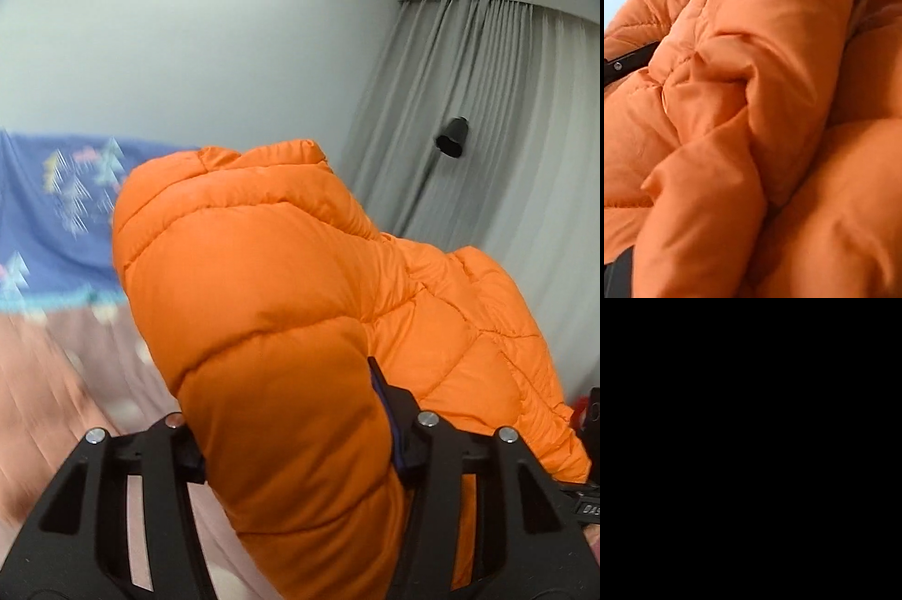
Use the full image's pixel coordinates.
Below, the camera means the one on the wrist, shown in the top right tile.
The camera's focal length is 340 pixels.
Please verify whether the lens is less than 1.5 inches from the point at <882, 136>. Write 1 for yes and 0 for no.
0
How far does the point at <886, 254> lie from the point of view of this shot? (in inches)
2.6 inches.
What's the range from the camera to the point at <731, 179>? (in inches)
3.0 inches.
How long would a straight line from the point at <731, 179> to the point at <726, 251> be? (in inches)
0.6 inches.
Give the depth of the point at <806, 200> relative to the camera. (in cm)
8.3 centimetres.
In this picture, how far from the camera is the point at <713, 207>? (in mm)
73 millimetres.
